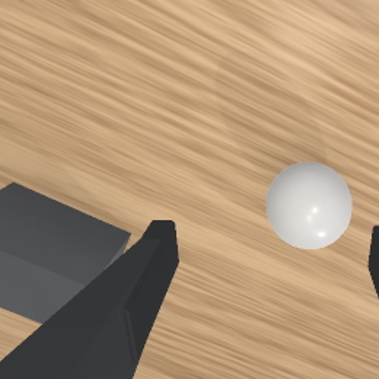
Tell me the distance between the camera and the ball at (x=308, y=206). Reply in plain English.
The ball at (x=308, y=206) has a depth from the camera of 14.3cm.

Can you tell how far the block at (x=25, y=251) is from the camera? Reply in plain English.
Measured from the camera, the block at (x=25, y=251) is 20.1cm away.

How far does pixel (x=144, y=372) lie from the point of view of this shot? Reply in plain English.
The picture puts pixel (x=144, y=372) at a depth of 29.5cm.

